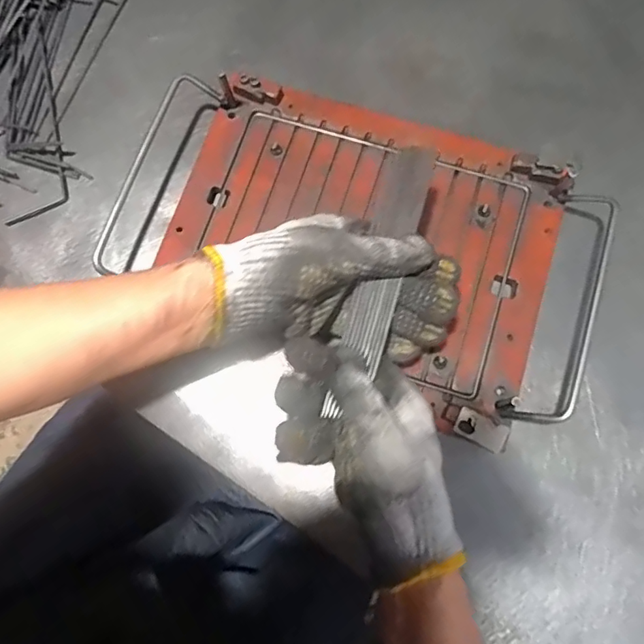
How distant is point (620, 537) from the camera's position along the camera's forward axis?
0.38 metres

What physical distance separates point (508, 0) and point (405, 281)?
0.32 meters

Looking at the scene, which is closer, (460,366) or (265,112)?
(460,366)

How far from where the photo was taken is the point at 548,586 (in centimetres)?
36.9

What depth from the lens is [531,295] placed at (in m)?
0.41

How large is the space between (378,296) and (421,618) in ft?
0.63

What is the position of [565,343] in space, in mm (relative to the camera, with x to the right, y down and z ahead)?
(194, 17, 409)

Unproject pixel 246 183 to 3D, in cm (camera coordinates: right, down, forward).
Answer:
(-6.4, -11.8, 43.7)

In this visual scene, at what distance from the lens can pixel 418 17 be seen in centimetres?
47.3

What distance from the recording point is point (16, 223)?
0.44 metres

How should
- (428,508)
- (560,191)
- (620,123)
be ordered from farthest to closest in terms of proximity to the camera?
(620,123)
(560,191)
(428,508)

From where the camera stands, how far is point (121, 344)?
0.29 m

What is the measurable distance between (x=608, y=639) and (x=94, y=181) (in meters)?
0.54

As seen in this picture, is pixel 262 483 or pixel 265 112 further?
pixel 265 112

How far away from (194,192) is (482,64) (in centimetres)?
28.6

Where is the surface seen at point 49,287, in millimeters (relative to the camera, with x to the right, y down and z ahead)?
(-156, -20, 294)

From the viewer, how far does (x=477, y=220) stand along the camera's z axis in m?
0.42

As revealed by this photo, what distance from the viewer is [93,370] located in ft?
0.98

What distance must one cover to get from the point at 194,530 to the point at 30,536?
0.15 meters

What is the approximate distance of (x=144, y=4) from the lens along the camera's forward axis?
1.627 feet

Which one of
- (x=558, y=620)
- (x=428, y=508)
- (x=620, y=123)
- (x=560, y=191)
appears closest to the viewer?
(x=428, y=508)

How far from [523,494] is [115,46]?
1.734 feet

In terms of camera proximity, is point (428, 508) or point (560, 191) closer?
point (428, 508)
